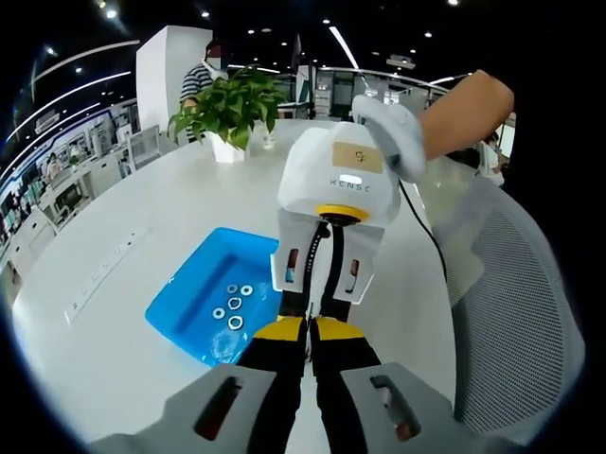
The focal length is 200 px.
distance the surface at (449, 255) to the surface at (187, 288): 42.7 cm
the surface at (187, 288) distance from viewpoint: 21.3 cm
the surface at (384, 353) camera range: 17.8 cm
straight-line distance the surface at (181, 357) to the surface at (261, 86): 68.8 cm
